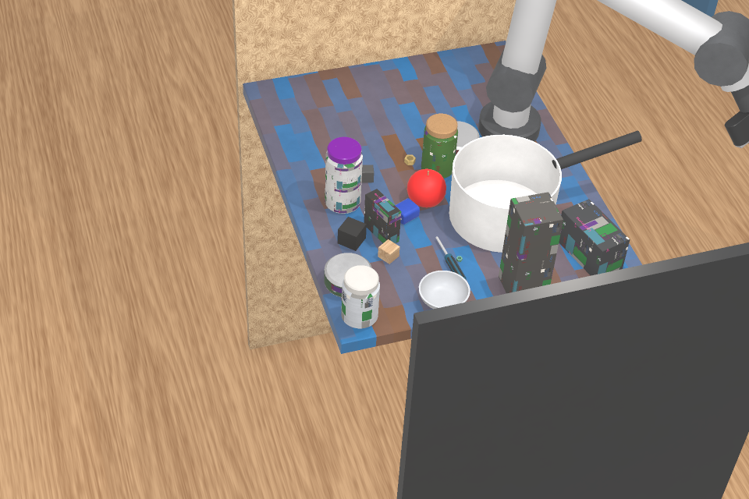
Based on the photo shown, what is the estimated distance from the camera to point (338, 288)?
7.645ft

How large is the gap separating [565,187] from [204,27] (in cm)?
203.8

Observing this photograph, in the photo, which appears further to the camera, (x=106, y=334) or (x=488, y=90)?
(x=106, y=334)

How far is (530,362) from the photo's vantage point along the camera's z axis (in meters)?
1.851

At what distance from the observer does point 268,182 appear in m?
2.971

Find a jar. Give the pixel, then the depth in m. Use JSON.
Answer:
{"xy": [440, 144], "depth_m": 2.498}

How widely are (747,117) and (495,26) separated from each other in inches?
25.13

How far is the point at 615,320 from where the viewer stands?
1.842m

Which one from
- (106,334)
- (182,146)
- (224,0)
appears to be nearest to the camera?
(106,334)

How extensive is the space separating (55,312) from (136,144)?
0.668 m

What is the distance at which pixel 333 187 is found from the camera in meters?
2.445

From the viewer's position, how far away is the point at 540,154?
2.486 m

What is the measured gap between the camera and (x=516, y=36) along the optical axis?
2.475 metres

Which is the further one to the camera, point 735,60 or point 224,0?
point 224,0

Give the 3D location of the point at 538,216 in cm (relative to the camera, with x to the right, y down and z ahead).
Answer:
(27.6, -5.6, 222.8)

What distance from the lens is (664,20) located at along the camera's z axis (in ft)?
7.723

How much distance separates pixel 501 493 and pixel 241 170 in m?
1.124

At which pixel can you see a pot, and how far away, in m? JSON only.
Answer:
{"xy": [506, 178], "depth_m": 2.566}

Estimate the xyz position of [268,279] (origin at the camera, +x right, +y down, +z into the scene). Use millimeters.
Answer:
(-257, 72, 3201)
